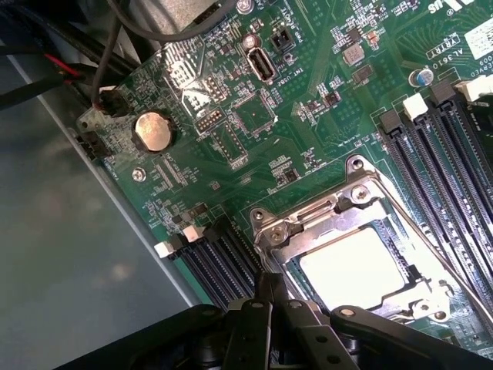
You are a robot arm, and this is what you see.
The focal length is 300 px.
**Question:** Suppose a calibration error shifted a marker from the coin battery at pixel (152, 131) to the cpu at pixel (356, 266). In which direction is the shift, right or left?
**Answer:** Right

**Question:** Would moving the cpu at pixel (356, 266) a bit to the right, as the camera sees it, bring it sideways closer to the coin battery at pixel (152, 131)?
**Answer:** No

